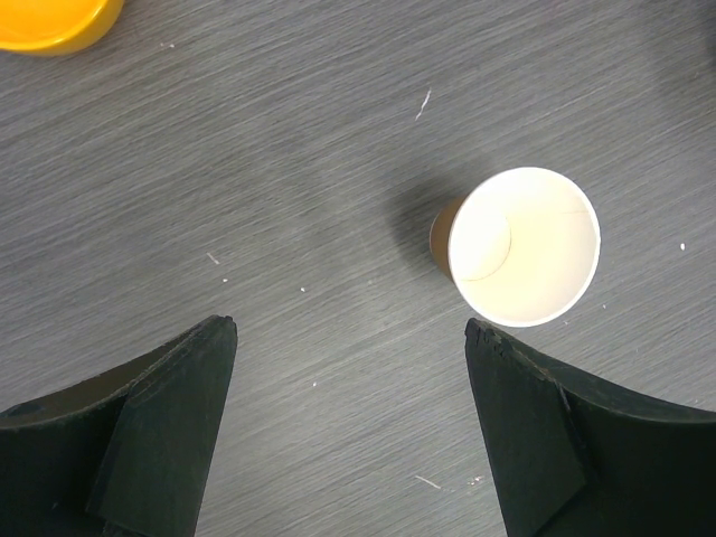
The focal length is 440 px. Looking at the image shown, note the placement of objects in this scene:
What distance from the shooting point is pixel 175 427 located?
0.098 m

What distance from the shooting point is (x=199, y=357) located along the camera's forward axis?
114 mm

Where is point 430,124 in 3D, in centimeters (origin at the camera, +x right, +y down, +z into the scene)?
(5.1, -10.5, 31.6)

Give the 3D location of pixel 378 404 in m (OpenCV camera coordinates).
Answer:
(0.015, 0.103, 0.339)

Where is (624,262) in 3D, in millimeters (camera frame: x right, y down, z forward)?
(212, -7, 347)

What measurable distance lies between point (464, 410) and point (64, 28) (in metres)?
0.384

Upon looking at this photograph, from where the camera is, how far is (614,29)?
0.322 meters

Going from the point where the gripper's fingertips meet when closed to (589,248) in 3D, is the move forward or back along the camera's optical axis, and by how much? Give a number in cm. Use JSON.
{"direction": "forward", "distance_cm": 9.9}

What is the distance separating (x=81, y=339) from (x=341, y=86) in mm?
255

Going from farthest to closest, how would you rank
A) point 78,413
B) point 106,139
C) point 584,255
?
1. point 106,139
2. point 584,255
3. point 78,413

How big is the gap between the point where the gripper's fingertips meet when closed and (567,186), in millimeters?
161

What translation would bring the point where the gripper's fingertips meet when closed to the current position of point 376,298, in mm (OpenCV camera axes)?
(16, 2, 179)

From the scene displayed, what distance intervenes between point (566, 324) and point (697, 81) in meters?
0.212

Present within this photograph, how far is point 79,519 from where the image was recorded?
0.068 m

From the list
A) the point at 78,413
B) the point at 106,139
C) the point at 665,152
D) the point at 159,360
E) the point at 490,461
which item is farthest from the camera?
the point at 665,152

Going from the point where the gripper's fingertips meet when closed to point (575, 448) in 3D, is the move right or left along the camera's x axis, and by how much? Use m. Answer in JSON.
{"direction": "right", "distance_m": 0.041}

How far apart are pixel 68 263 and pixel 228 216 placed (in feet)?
0.373

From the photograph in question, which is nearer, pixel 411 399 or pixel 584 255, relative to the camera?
pixel 584 255

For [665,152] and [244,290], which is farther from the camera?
[665,152]

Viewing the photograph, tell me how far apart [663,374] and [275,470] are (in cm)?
32.8

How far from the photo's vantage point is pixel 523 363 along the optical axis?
10.0 cm

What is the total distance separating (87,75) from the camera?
0.938ft

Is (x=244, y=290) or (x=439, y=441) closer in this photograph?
(x=244, y=290)

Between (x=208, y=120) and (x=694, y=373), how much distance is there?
43.6 cm

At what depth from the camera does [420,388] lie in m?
0.341

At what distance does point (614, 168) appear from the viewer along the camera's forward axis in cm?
33.6

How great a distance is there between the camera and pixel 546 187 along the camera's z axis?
25.0cm
